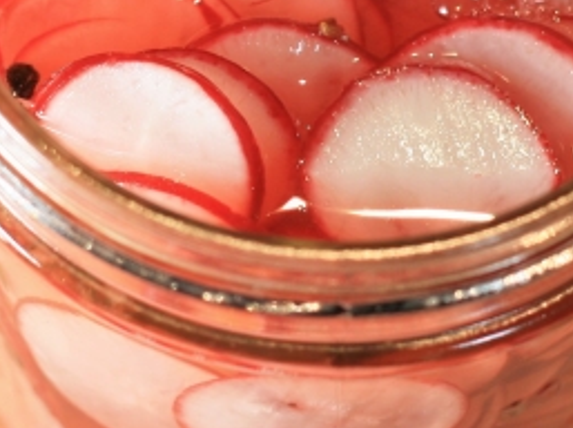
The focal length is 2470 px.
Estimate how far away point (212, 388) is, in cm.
23.6
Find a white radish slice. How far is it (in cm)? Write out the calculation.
Position in the image: (319, 420)
Endpoints: (181, 422), (462, 417)
Span in pixels = √((462 − 181)² + (422 − 417)²) = 281 px
Actual span ≈ 2.7 cm
Depth = focal length × actual span / span in pixels = 2470 × 2.7 / 281 = 23.7 cm
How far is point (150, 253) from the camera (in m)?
0.224
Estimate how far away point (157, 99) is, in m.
0.236
